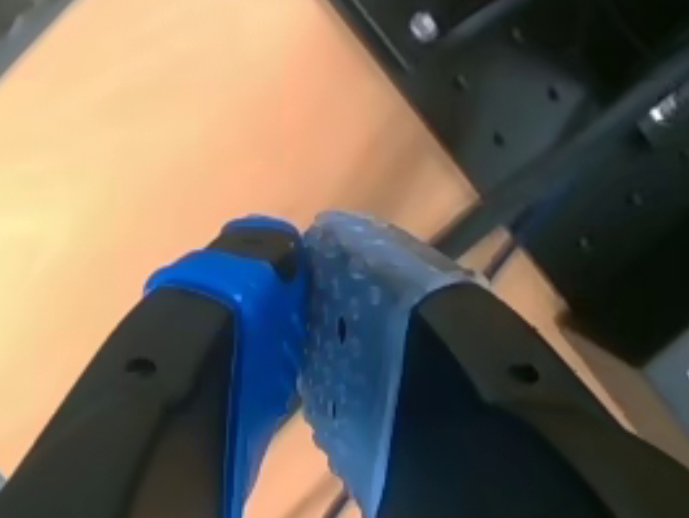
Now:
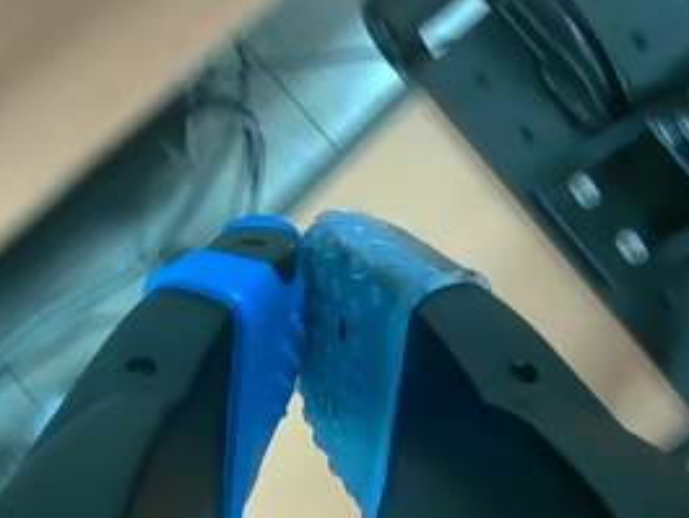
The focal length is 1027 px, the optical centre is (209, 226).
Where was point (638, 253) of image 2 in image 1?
[429, 33]
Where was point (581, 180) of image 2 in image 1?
out of view
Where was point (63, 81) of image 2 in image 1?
out of view
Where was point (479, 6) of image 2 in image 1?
out of view
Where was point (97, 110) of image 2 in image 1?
out of view
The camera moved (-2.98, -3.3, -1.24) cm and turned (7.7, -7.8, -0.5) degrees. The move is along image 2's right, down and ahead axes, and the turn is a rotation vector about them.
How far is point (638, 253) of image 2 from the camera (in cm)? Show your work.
In image 1: (429, 33)
Lens distortion: small
With the camera's turn undone = (429, 33) rotated by (-7.7, 7.8, 0.5) degrees = (577, 171)
Parallax in y = 171 - 253 = -82 px
Pixels from centre = 171 - 226 = -55 px
Depth = (focal length × move down - pixels from centre × move ahead) / parallax = (1027 × (-3.3) - (-55) × (-1.24)) / (-82) = (-3389.1 - 68.2) / (-82) = -3457.3 / (-82) = 42.2 cm
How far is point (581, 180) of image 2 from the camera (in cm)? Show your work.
In image 1: out of view, so can't triangulate
Depth by eye ≈ 42.5 cm
